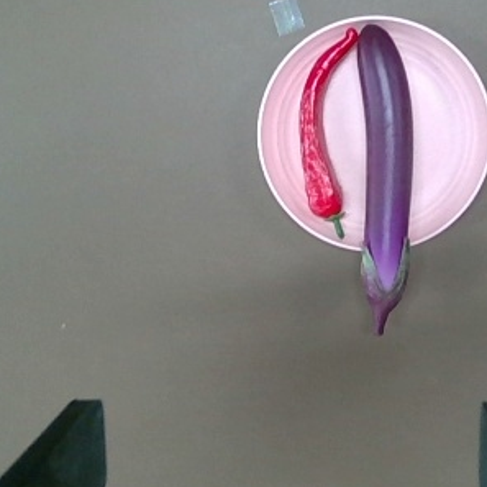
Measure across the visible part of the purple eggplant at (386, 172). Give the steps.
Physical span ≈ 23.5 cm
Edge pixels: (384, 30), (388, 313)
Apparent span = √((388 - 384)² + (313 - 30)²) = 283 px
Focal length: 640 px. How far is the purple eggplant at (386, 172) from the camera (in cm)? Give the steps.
Depth = focal length × physical span / apparent span = 640 × 23.5 / 283 = 53.1 cm
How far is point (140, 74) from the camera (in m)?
0.563
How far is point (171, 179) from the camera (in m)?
0.569
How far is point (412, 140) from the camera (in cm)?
52.7
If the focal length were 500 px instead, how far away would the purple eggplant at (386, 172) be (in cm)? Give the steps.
Depth = focal length × physical span / apparent span = 500 × 23.5 / 283 = 41.5 cm
